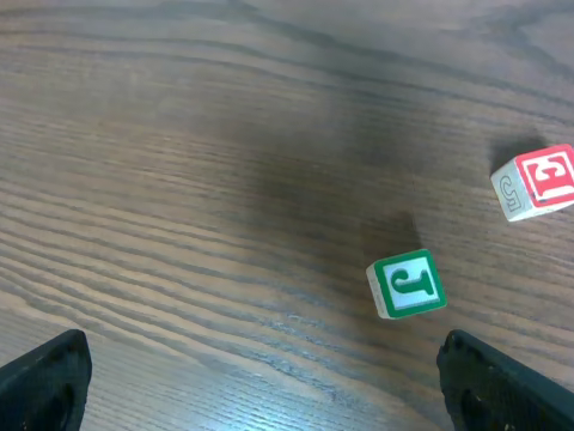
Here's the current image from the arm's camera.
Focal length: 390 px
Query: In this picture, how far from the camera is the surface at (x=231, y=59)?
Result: roughly 27.2 cm
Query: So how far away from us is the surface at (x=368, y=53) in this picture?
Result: roughly 26.6 cm
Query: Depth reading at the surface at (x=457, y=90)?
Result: roughly 25.6 cm
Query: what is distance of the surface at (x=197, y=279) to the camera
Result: roughly 23.8 cm
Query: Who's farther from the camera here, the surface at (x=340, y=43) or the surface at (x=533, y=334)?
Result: the surface at (x=340, y=43)
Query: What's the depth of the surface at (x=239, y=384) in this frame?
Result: roughly 22.2 cm
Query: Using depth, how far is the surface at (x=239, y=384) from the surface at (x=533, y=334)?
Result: roughly 16.5 cm
